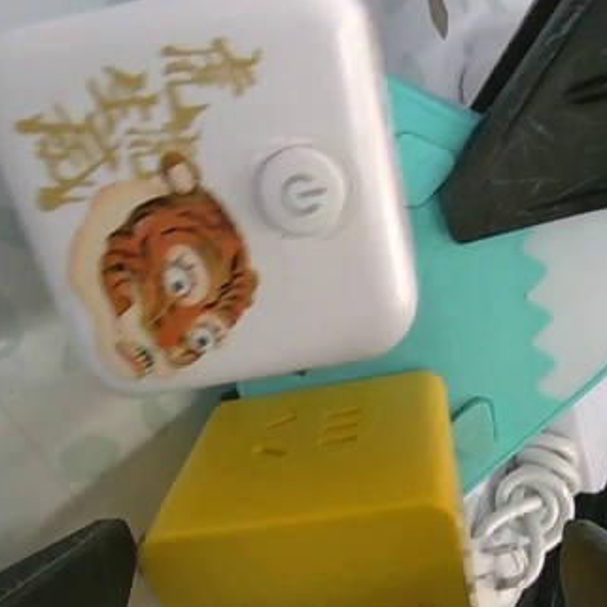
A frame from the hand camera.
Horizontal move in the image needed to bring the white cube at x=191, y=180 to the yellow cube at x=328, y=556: right.
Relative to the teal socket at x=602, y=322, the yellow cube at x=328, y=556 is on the left in the image.
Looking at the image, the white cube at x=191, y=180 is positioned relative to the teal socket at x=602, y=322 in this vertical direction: up.
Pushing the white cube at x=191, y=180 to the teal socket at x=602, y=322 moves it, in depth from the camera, farther
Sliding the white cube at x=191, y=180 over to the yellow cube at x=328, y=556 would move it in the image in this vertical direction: down.
